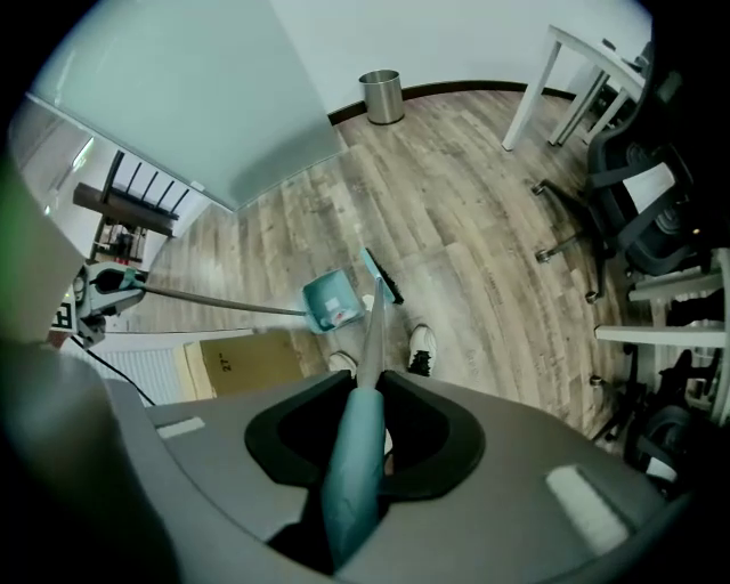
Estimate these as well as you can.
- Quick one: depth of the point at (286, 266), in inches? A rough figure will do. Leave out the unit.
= 33
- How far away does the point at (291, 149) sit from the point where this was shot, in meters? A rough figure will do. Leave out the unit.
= 0.74
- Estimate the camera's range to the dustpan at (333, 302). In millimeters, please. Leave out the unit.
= 750
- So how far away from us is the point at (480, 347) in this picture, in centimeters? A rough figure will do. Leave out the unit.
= 60
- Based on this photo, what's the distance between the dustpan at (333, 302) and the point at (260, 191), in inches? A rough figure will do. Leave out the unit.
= 36
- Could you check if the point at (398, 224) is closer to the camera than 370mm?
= No
